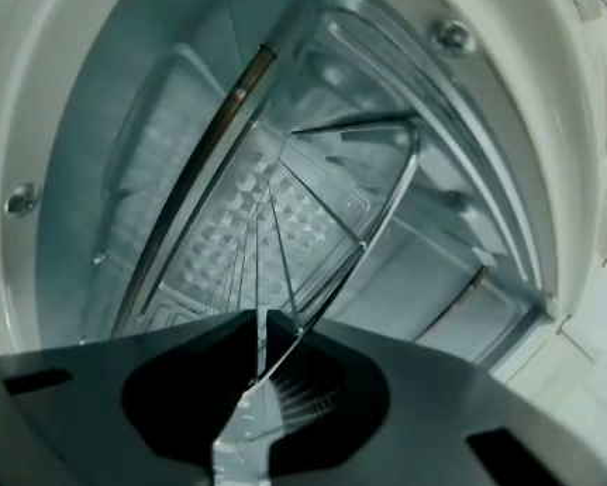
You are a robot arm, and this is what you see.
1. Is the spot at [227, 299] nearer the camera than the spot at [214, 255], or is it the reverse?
The closer one is the spot at [214, 255].
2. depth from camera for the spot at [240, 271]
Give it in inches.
Maybe 12.5 inches.
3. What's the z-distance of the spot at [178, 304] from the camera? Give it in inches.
Roughly 12.2 inches from the viewpoint.
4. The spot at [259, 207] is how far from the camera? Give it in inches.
About 10.8 inches.
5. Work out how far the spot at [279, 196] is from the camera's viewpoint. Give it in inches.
Approximately 10.9 inches.
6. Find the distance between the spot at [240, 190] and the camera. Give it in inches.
10.1 inches or so.
